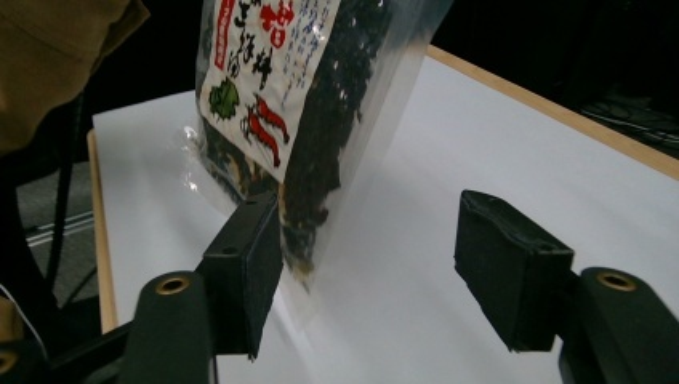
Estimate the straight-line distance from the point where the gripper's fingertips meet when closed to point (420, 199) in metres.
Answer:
0.23

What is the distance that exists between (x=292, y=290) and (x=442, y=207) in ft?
0.52

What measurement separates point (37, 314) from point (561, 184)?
1.767 ft

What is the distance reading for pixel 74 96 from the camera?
311 millimetres

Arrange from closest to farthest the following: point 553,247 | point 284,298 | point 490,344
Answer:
point 553,247
point 490,344
point 284,298

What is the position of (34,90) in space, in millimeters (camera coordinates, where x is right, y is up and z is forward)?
(-250, 84, 284)

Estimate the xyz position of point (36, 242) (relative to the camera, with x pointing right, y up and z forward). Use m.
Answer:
(-0.992, -0.165, 1.131)

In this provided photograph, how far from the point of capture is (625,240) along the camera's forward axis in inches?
11.54

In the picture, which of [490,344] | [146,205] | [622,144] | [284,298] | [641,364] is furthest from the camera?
[622,144]

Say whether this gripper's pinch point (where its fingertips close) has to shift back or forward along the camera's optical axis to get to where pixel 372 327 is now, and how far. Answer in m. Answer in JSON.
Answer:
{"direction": "forward", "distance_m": 0.129}

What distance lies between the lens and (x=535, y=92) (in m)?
1.49

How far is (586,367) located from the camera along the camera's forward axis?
6.3 centimetres

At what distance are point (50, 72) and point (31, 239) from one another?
118.6 centimetres

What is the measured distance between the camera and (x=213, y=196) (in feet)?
1.12

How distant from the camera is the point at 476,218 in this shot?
0.09 meters

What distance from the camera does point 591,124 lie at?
456 millimetres

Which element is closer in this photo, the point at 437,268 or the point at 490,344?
the point at 490,344

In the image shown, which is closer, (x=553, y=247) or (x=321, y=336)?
(x=553, y=247)

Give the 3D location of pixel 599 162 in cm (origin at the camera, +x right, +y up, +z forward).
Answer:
(27.9, 3.2, 37.0)

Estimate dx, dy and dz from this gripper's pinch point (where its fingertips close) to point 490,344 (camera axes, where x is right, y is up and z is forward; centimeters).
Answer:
(9.3, -9.6, 11.9)

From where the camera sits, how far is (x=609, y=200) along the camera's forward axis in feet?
1.07

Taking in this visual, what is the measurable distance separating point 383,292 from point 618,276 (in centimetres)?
20.6

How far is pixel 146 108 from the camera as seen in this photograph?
0.47 metres

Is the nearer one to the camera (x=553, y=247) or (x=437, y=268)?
(x=553, y=247)

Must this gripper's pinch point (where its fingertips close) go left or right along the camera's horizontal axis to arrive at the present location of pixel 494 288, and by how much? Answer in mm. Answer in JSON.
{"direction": "right", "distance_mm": 27}

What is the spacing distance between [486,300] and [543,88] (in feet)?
5.50

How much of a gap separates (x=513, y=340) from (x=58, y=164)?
457 millimetres
